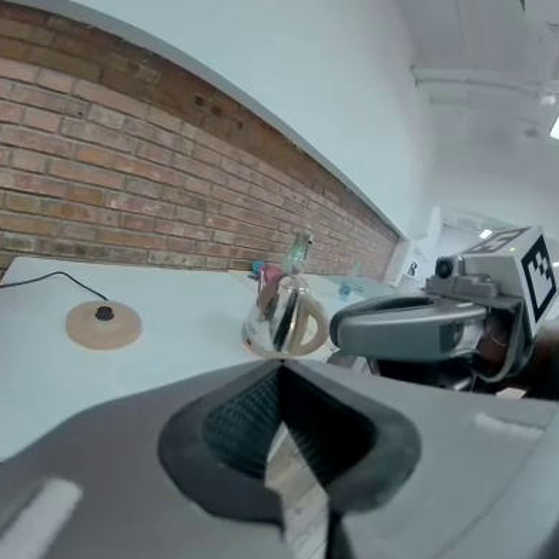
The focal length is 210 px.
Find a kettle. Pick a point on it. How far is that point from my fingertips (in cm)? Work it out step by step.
Where the fingertips would meet: pixel (295, 349), depth ≈ 11.0 cm
Kettle: pixel (283, 310), depth ≈ 47.9 cm
Ahead = object depth - fingertip depth = 47.9 - 11.0 = 36.9 cm
Right of the fingertips ≈ -0.3 cm
Down from the fingertips ≈ 8.3 cm
Distance = √(ahead² + right² + down²) = √(36.9² + (-0.3)² + 8.3²) = 37.8 cm
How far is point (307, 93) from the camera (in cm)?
80.4
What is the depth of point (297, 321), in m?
0.473
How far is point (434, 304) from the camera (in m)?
0.144
